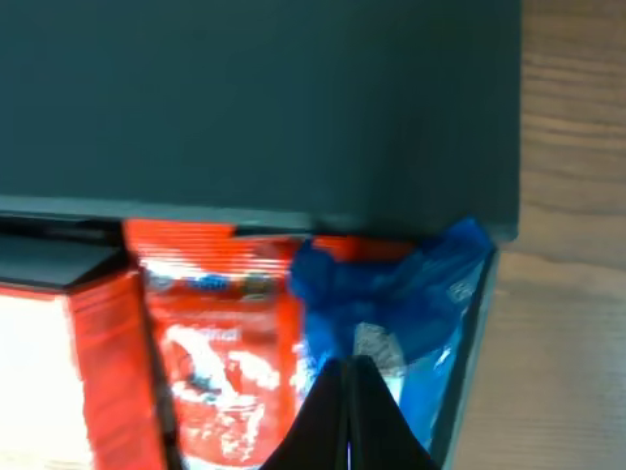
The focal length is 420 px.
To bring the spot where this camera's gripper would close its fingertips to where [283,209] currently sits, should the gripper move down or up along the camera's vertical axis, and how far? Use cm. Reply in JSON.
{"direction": "up", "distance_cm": 4.1}

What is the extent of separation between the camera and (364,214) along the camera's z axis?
0.115 meters

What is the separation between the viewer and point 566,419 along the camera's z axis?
0.238 m

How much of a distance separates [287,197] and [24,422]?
0.406 ft

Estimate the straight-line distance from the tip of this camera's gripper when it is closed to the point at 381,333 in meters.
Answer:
0.018

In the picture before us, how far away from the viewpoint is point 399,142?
0.116m

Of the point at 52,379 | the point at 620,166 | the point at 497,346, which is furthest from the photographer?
the point at 497,346

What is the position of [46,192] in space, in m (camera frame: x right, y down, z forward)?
(-0.070, -0.011, 0.116)

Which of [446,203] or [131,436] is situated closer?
[446,203]

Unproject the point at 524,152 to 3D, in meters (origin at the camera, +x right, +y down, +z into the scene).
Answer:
(0.095, -0.037, 0.183)

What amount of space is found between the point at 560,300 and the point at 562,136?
8.5 cm

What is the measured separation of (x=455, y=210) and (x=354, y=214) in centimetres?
2.8

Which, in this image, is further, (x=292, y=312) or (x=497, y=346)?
(x=497, y=346)

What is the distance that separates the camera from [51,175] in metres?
0.116

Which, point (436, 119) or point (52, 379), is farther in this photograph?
point (52, 379)

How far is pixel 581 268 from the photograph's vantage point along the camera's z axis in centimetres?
20.2

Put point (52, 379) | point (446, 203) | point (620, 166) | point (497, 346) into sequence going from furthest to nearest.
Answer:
point (497, 346) → point (620, 166) → point (52, 379) → point (446, 203)

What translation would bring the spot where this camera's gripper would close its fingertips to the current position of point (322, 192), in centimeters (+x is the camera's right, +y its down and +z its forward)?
(-0.4, -4.6, 2.1)

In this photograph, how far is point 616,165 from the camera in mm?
183

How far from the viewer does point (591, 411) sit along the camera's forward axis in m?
0.235

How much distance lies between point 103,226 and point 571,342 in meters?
0.232

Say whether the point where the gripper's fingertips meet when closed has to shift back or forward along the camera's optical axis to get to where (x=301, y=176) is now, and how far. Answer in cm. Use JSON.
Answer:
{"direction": "forward", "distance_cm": 2.1}

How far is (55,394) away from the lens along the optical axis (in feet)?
0.479

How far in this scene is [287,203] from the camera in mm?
115

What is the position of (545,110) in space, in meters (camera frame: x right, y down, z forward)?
(0.101, -0.054, 0.176)

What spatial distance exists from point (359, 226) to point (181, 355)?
3.47 inches
